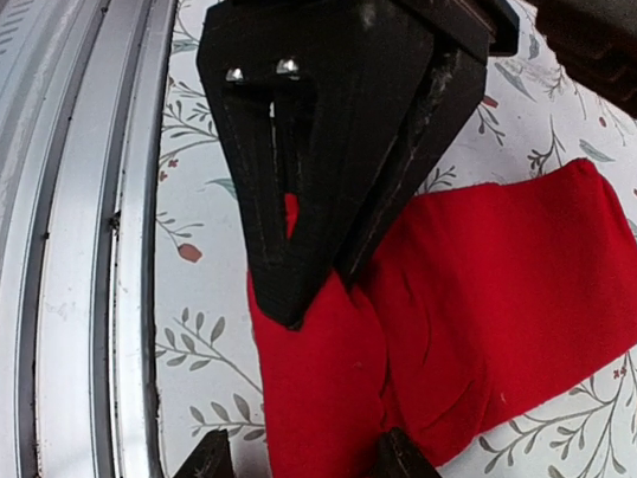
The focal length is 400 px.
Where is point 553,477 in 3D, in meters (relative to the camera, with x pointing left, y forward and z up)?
(-0.083, 0.108, -0.083)

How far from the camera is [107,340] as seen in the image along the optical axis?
114mm

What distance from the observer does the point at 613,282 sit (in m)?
0.129

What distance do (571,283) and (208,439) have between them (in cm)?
13.4

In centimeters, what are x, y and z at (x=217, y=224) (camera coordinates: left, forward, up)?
(3.5, 13.6, 0.5)

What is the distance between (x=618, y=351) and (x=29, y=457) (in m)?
0.211

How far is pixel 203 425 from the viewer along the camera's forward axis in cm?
10.7

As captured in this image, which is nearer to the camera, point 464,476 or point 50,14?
point 464,476

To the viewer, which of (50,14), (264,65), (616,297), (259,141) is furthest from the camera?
(50,14)

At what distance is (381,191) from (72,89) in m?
0.157

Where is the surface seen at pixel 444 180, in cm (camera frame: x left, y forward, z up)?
(-5.0, 15.5, 2.3)

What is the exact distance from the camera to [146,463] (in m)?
0.099

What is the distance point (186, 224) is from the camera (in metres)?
0.134

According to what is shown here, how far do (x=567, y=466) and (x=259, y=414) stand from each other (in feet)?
0.364

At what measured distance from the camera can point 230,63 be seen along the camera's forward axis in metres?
0.092

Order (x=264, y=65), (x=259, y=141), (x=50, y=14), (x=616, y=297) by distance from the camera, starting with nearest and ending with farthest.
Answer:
(x=264, y=65) < (x=259, y=141) < (x=616, y=297) < (x=50, y=14)

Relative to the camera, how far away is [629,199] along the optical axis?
0.167 m

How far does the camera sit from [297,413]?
9.1 cm

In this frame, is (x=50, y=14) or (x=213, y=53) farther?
(x=50, y=14)

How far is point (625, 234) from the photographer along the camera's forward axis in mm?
138

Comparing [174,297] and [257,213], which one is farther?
[174,297]

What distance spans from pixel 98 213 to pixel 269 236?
75mm
